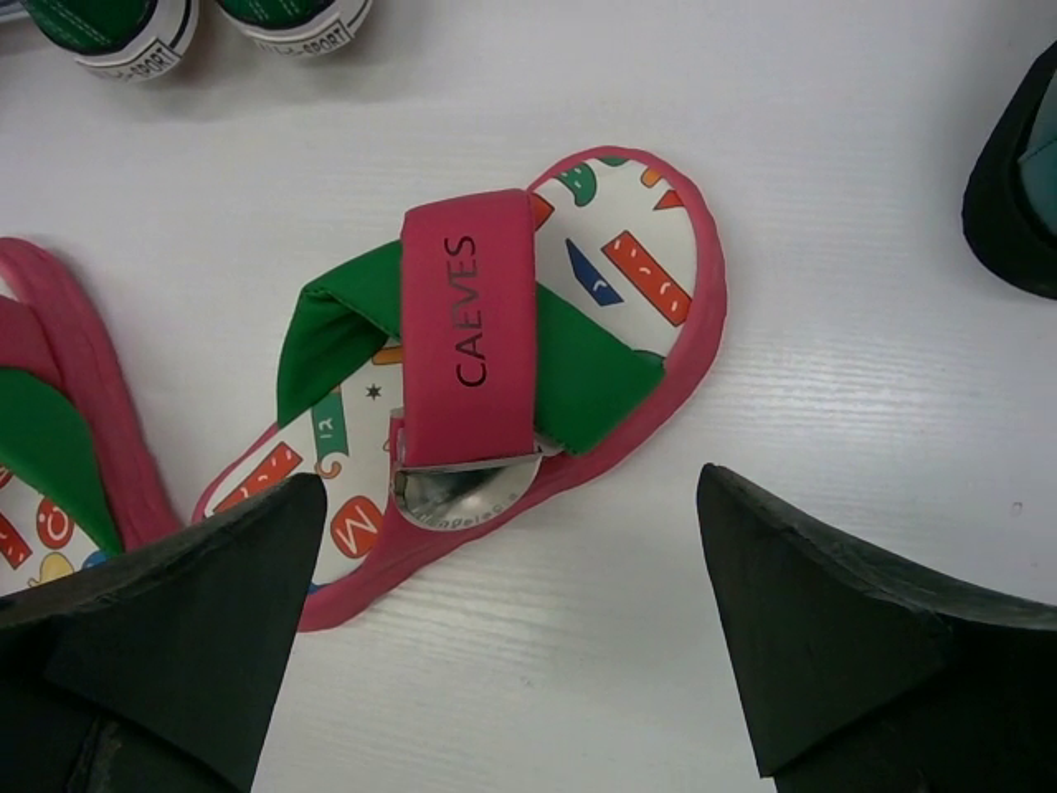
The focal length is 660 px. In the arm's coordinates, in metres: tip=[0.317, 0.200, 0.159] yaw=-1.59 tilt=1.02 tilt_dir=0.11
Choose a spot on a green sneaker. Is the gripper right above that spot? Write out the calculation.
Green sneaker: at (123, 40)
Where the gripper would land: (581, 485)
Offset right in the picture ≈ -0.183 m
Offset up in the picture ≈ 0.189 m
Picture right, in the arm's axes = (cos(yaw), sin(yaw)) = (cos(-1.59), sin(-1.59)) = (-0.019, -1.000)
Picture up, in the arm's axes = (-sin(yaw), cos(yaw)) = (1.000, -0.019)
Move = offset right × picture right + offset up × picture up = -0.183 × (-0.019, -1.000) + 0.189 × (1.000, -0.019) = (0.192, 0.179) m
Target = tip + move = (0.317, 0.200) + (0.192, 0.179) = (0.509, 0.379) m
Length of the move = √(0.192² + 0.179²) = 0.262 m
Lined up (within 0.02 m)? 0.262 ≥ 0.02, so no
